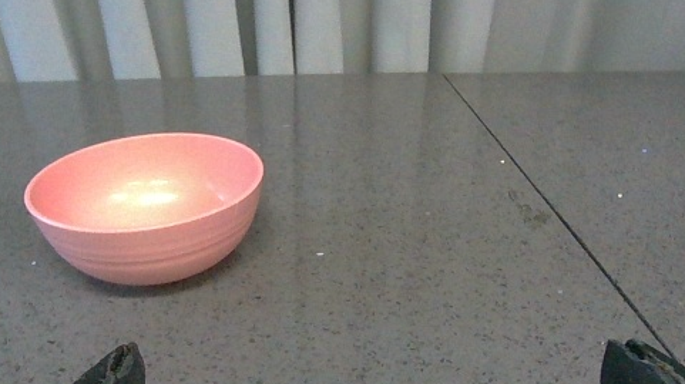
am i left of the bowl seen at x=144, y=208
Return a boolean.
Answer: false
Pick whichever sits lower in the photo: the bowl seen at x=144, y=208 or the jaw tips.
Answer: the jaw tips
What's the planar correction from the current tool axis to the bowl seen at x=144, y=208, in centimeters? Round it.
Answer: left: 12 / down: 11
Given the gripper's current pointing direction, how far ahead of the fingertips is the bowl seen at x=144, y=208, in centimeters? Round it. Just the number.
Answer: 27
